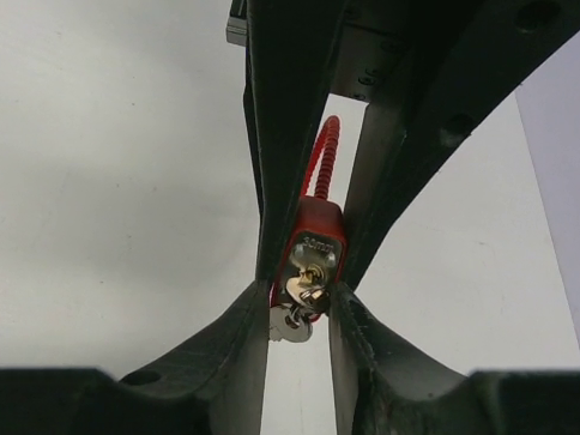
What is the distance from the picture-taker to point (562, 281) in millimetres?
614

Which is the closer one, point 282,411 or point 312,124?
point 312,124

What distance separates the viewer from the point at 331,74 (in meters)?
0.114

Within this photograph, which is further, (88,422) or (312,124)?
(312,124)

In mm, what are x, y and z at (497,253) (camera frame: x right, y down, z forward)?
(239, 41, 530)

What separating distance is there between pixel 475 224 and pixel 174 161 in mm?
356

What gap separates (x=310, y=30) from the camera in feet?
0.325

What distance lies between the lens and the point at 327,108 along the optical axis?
16.75 inches

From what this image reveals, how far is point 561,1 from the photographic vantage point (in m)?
0.084

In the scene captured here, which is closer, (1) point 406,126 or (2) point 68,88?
(1) point 406,126

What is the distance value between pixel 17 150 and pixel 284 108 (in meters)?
0.196

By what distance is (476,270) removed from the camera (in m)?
0.490

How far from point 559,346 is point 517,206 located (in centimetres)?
18.0

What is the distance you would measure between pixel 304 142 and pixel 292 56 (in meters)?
0.023

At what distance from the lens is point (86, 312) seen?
242mm

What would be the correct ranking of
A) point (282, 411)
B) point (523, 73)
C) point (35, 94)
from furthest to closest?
1. point (282, 411)
2. point (35, 94)
3. point (523, 73)

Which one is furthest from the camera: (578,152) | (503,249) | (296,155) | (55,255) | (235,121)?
(578,152)

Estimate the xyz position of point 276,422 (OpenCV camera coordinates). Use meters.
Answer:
(-0.009, 0.127, 0.286)

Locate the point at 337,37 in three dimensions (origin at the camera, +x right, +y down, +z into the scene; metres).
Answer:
(0.010, -0.038, 0.101)

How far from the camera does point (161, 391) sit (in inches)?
2.64

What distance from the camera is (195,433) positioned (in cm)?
5.3

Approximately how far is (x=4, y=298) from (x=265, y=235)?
0.156 metres
